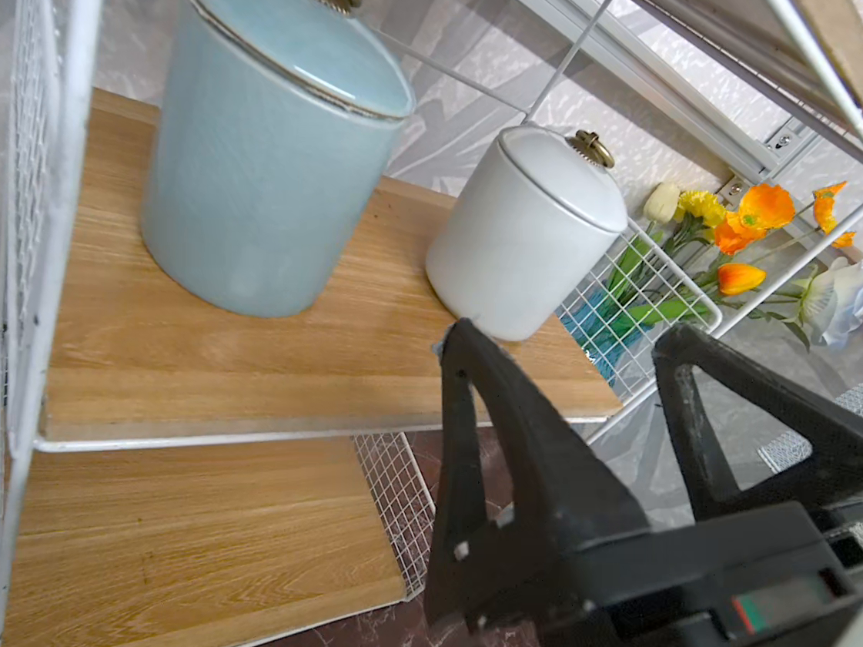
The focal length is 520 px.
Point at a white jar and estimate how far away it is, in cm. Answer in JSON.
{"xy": [535, 222], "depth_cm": 23.3}
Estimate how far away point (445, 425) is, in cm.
15.6
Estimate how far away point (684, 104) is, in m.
0.518
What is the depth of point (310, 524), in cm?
44.5
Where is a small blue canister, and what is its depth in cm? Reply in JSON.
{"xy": [289, 100], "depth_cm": 14.8}
